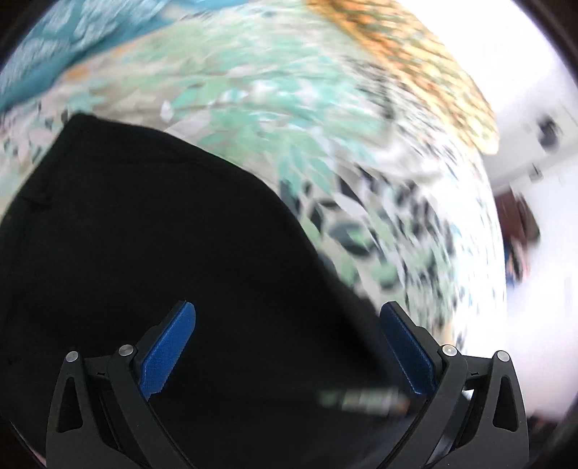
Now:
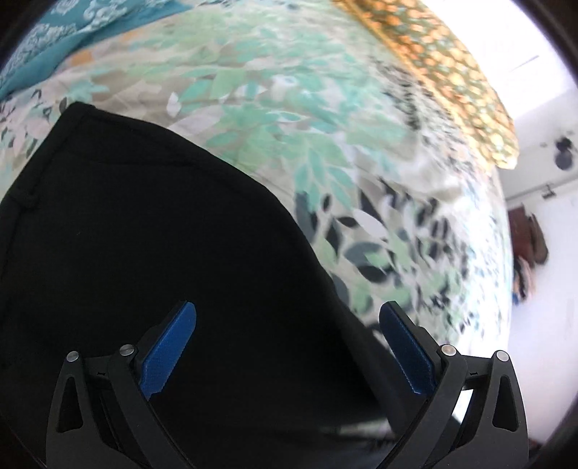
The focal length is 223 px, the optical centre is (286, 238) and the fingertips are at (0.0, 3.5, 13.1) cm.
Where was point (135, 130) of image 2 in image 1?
[134, 134]
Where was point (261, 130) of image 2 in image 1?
[246, 129]
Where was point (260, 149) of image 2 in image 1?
[245, 145]
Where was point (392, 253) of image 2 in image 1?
[374, 232]
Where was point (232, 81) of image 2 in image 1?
[217, 88]
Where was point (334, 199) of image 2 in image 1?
[314, 185]
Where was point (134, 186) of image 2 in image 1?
[137, 181]
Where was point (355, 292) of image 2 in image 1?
[341, 267]
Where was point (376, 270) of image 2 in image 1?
[360, 248]
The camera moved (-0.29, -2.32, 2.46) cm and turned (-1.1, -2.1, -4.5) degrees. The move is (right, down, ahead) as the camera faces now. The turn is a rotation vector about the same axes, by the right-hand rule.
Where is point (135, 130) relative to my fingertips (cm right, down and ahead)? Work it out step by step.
Match in image 1: (134, 134)
Lens distortion: large, but it mostly cancels out here
With the camera's turn undone = (134, 134) rotated by (1.1, 2.1, 4.5) degrees = (153, 120)
Shift in x = 153 − 135 = 18 px
Pixels from centre = 153 − 286 = -133 px
Depth = (focal length × move right − pixels from centre × move ahead) / shift = (223 × (-0.29) − (-133) × 2.46) / 18 = (-64.67 − (-327.18)) / 18 = 262.51 / 18 = 14.6 cm
Right of the camera ≈ -13.2 cm
Down from the camera ≈ -9.4 cm
Offset = (right, down, depth) − fingertips = (-13.2, -9.4, 14.6) − (0.0, 3.5, 13.1) = (-13.2, -12.9, 1.5) cm
If I closed now, would that point be between the fingertips? no
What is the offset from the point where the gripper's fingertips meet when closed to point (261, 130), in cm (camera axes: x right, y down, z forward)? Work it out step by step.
Match in image 1: (246, 129)
Lens distortion: too large to triangulate
Depth ≈ 21.3 cm
Right of the camera ≈ -2.5 cm
Down from the camera ≈ -11.3 cm
Offset = (right, down, depth) − fingertips = (-2.5, -11.3, 21.3) − (0.0, 3.5, 13.1) = (-2.5, -14.8, 8.2) cm
If I closed now, would that point be between the fingertips? no
